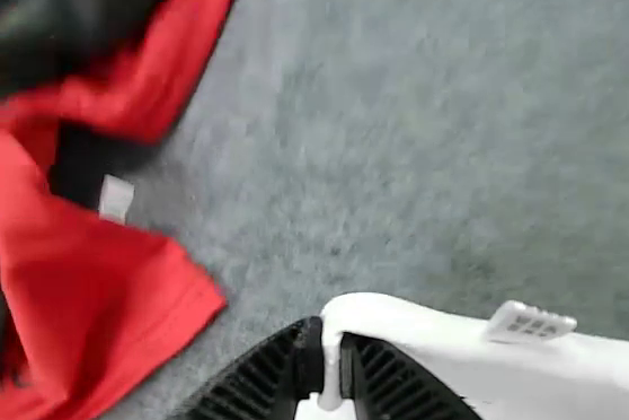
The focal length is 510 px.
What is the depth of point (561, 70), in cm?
26.5
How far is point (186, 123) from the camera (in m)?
0.262
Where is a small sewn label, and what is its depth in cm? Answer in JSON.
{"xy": [116, 193], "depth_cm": 25.8}
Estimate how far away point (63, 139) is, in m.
0.259
